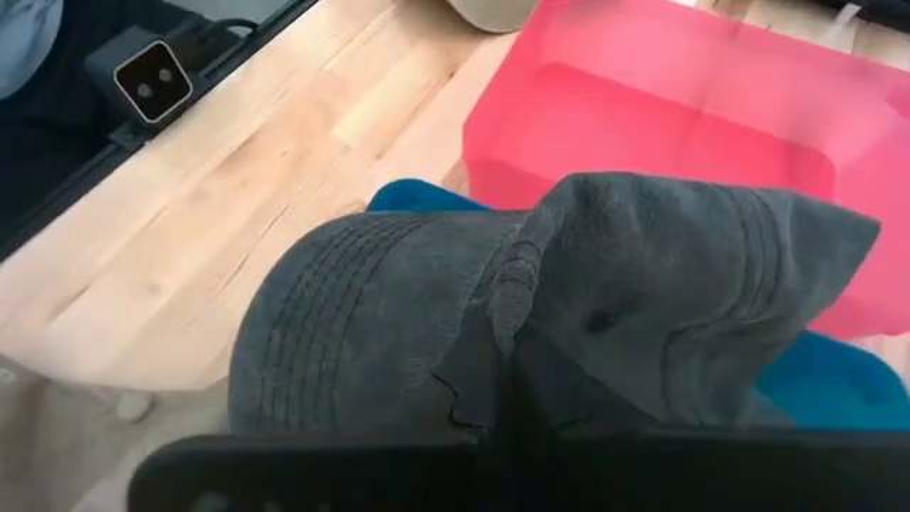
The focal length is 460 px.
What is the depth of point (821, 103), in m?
0.32
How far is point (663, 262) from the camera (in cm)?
12.6
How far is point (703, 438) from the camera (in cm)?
3.5
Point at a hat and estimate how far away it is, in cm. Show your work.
Pixel: (668, 276)
Endpoints: (250, 305), (836, 296)
Apparent span = √((836 - 250)² + (305 - 296)²) = 586 px
Actual span ≈ 17.8 cm
Depth = focal length · actual span / apparent span = 460 · 17.8 / 586 = 14.0 cm
